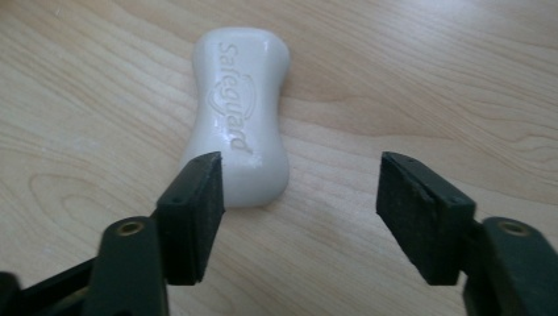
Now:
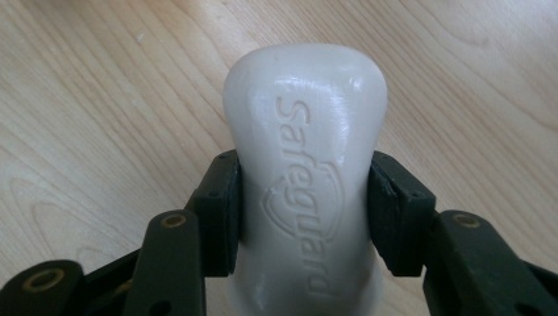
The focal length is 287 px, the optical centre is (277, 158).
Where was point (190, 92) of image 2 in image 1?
[104, 37]
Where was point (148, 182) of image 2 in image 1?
[81, 108]
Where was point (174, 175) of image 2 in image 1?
[102, 97]
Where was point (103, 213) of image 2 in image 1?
[47, 143]
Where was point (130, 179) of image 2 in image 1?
[67, 110]
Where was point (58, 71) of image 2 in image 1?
out of view
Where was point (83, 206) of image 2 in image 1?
[29, 142]
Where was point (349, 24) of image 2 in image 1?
out of view
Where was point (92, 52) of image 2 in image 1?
[21, 31]
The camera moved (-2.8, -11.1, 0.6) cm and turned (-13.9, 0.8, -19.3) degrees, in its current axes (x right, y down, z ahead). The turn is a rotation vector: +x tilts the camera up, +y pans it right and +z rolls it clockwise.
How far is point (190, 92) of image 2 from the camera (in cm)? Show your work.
In image 1: (104, 37)
Lens distortion: small
Corrected for the turn = (104, 37) rotated by (13.9, -0.8, 19.3) degrees = (139, -122)
Parallax in y = -122 - 92 = -214 px
Pixels from centre = -122 - 158 = -280 px
Depth = (focal length * move down - pixels from centre * move ahead) / parallax = (287 * (-11.1) - (-280) * 0.6) / (-214) = (-3185.7 - (-168)) / (-214) = -3017.7 / (-214) = 14.1 cm
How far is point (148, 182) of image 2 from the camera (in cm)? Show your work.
In image 1: (81, 108)
Lens distortion: small
Corrected for the turn = (81, 108) rotated by (13.9, -0.8, 19.3) degrees = (97, -41)
Parallax in y = -41 - 182 = -223 px
Pixels from centre = -41 - 158 = -199 px
Depth = (focal length * move down - pixels from centre * move ahead) / parallax = (287 * (-11.1) - (-199) * 0.6) / (-223) = (-3185.7 - (-119.4)) / (-223) = -3066.3 / (-223) = 13.8 cm
